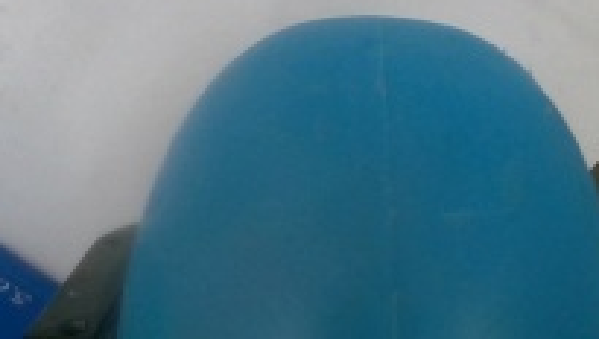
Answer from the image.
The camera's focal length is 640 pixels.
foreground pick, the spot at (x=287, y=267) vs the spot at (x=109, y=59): spot at (x=287, y=267)
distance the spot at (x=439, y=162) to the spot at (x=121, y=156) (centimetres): 23
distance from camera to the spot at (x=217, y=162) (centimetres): 8
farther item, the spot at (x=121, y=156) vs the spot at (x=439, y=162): spot at (x=121, y=156)
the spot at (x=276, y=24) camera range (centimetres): 27
